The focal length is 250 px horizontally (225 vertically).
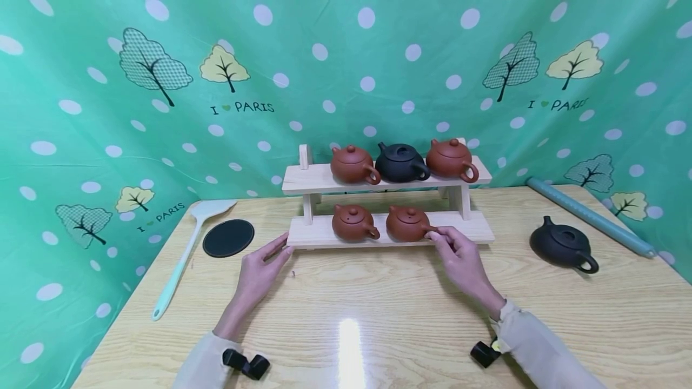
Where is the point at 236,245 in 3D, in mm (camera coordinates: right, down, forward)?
(-244, 122, 542)

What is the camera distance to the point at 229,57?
428mm

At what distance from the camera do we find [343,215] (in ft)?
1.507

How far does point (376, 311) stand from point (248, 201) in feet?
1.407

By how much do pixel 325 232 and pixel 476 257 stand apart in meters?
0.269

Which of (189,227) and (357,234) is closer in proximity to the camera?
(357,234)

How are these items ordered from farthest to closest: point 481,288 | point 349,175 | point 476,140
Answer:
point 476,140
point 349,175
point 481,288

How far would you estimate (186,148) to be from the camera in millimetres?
533

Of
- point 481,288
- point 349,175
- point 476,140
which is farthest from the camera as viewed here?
point 476,140

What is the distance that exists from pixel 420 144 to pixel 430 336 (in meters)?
0.404

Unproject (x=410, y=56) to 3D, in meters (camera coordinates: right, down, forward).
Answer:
(0.101, -0.256, 0.421)

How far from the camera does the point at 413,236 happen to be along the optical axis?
1.479 feet

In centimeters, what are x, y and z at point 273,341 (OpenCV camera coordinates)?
(-12.2, 25.9, 40.1)

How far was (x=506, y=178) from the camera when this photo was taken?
0.617m

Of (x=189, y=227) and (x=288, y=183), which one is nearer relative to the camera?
(x=288, y=183)

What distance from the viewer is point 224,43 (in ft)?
1.351

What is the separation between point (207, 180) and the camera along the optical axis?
60.9 cm

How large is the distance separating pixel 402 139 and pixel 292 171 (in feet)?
0.802

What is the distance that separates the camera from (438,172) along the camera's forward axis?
45.9 centimetres

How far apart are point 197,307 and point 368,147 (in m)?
0.469

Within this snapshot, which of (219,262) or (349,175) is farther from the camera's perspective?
(219,262)

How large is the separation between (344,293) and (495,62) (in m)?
0.517

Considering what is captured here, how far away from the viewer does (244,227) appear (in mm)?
582
